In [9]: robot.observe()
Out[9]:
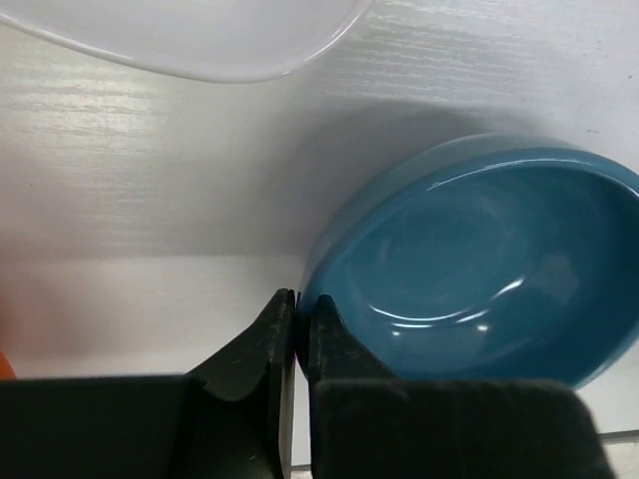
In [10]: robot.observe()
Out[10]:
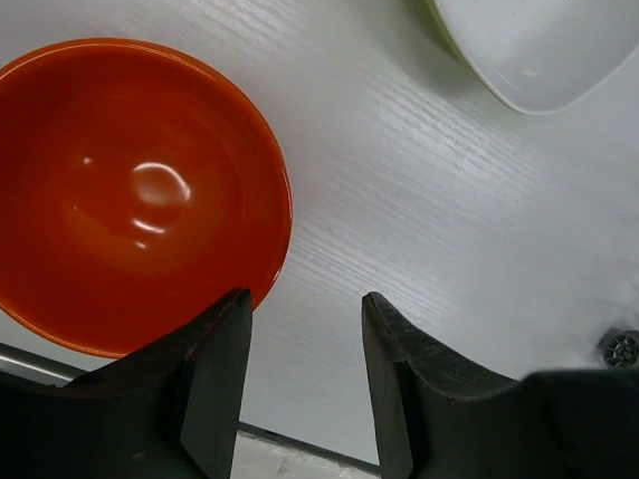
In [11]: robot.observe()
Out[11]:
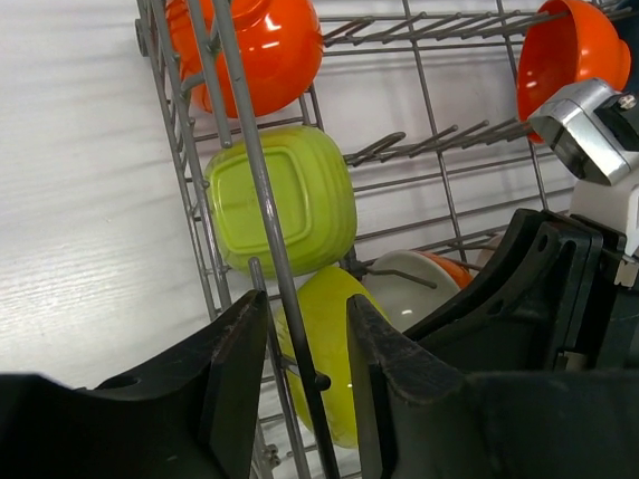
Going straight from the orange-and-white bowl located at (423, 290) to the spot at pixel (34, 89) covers 313 mm.
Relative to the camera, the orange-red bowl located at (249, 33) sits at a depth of 256 mm.
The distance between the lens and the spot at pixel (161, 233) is 335 mm.
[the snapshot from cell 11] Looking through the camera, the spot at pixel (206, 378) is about 80 mm away.
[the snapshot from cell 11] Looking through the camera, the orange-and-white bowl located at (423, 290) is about 303 mm away.
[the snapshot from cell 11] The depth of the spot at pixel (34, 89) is 318 mm.
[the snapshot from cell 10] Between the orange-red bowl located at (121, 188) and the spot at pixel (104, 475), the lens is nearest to the spot at pixel (104, 475).
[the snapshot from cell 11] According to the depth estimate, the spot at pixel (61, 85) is 324 mm from the camera.
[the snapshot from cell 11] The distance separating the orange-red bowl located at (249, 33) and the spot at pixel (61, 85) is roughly 164 mm.
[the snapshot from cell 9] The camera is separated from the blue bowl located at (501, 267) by 171 mm.
